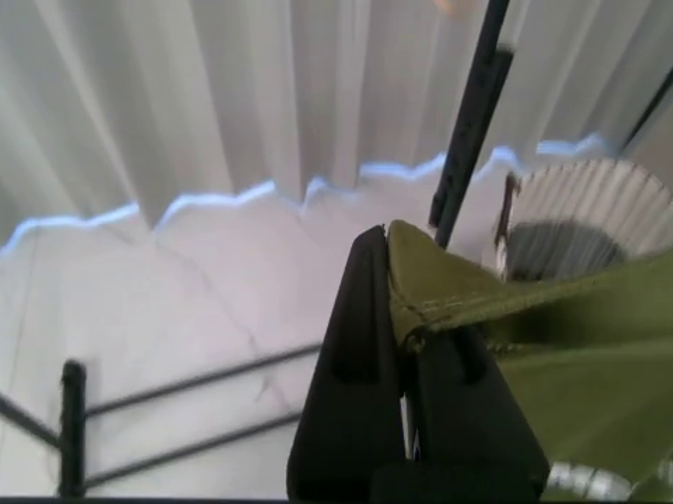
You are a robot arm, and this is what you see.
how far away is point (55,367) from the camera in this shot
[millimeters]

~1023 millimetres

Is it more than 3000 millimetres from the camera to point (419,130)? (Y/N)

N

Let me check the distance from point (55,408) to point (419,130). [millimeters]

~1151 millimetres

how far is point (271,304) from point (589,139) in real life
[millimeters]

~1275 millimetres

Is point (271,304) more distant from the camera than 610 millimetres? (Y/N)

Y

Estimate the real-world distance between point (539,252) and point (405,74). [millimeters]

~576 millimetres

